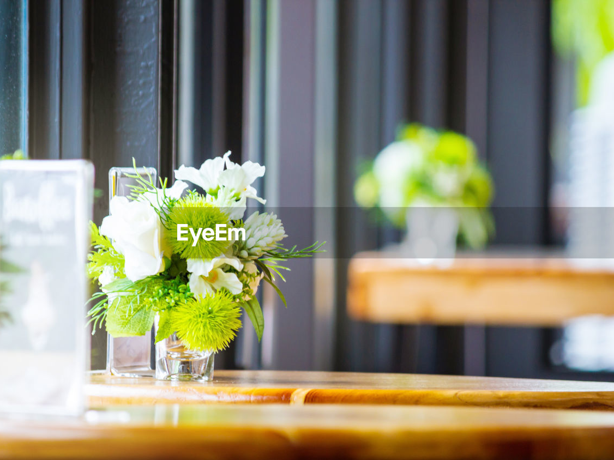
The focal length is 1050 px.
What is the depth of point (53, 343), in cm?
74.1
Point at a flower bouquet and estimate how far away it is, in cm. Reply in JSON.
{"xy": [187, 263], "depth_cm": 97.5}
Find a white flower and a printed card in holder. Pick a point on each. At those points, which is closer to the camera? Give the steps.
White flower: at (225, 181), depth ≈ 98.8 cm
Printed card in holder: at (42, 285), depth ≈ 74.5 cm
Compare the depths: 74.5 < 98.8
Answer: printed card in holder
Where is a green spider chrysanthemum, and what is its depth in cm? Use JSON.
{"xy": [207, 321], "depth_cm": 95.9}
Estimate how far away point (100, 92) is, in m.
1.235
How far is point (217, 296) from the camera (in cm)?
96.6
